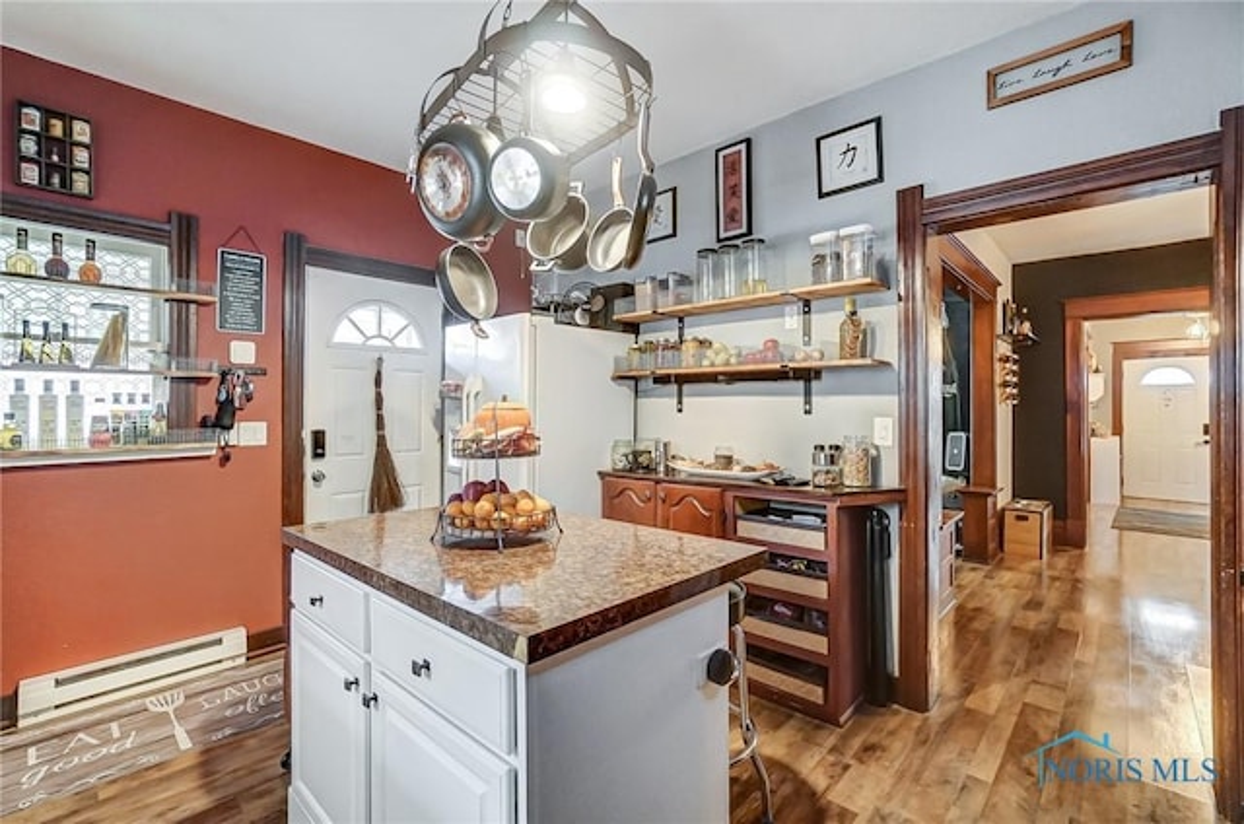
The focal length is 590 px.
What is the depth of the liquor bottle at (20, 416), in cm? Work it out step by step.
Opposite edges: (18, 377), (20, 446)
Real size ~ 29.1 cm
Apparent size = sqrt((20 - 18)**2 + (446 - 377)**2) = 69 px
Depth = focal length * real size / apparent size = 590 * 29.1 / 69 = 248.8 cm
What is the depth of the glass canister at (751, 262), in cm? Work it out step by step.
Opposite edges: (752, 237), (755, 294)
Real size ~ 28.5 cm
Apparent size = sqrt((755 - 752)**2 + (294 - 237)**2) = 57 px
Depth = focal length * real size / apparent size = 590 * 28.5 / 57 = 295.0 cm
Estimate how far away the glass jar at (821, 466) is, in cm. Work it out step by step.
Opposite edges: (821, 443), (821, 487)
Real size ~ 19.4 cm
Apparent size = 487 - 443 = 44 px
Depth = focal length * real size / apparent size = 590 * 19.4 / 44 = 260.1 cm
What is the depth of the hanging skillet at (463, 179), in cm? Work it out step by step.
Opposite edges: (458, 117), (458, 242)
Real size ~ 28.9 cm
Apparent size = 242 - 117 = 125 px
Depth = focal length * real size / apparent size = 590 * 28.9 / 125 = 136.4 cm
